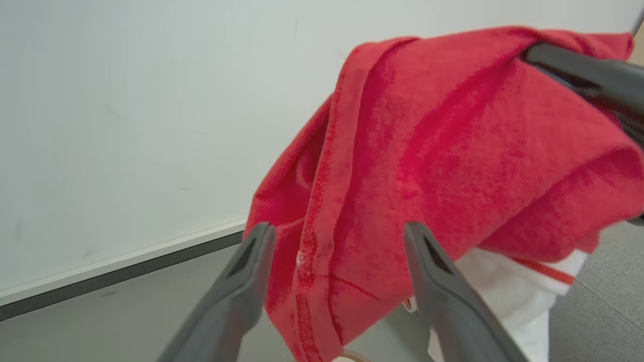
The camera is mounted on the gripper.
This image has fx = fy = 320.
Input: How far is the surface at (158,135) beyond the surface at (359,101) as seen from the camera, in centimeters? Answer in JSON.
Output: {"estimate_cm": 46.5}
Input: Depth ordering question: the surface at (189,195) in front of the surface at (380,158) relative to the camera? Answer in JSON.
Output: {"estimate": false}
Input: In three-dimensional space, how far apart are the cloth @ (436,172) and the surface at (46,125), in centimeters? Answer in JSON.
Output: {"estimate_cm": 60.5}
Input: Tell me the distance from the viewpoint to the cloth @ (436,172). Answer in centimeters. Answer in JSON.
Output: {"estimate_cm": 12.9}
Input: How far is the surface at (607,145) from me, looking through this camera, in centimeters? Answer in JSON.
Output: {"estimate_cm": 10.1}
